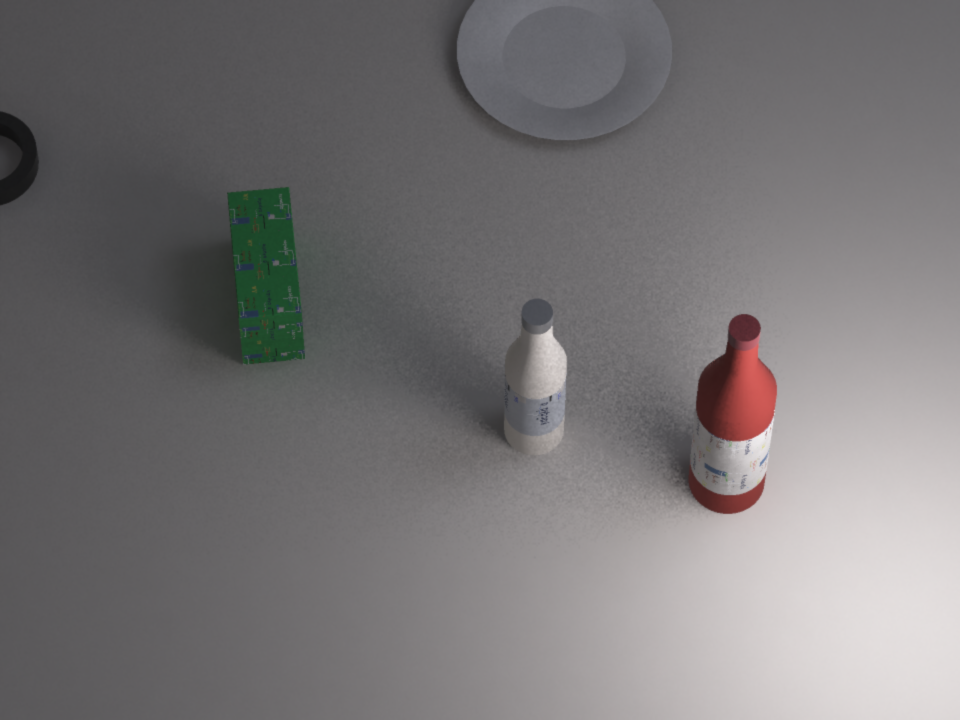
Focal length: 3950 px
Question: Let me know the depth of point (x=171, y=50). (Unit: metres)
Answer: 4.20 m

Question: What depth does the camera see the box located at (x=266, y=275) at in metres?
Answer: 3.95 m

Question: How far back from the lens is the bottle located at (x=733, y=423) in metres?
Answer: 3.76 m

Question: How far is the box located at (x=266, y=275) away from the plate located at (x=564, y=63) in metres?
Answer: 0.45 m

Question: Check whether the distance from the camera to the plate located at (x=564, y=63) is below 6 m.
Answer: Yes

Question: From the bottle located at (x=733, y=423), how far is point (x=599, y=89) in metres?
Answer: 0.55 m

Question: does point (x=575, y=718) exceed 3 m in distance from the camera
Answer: Yes

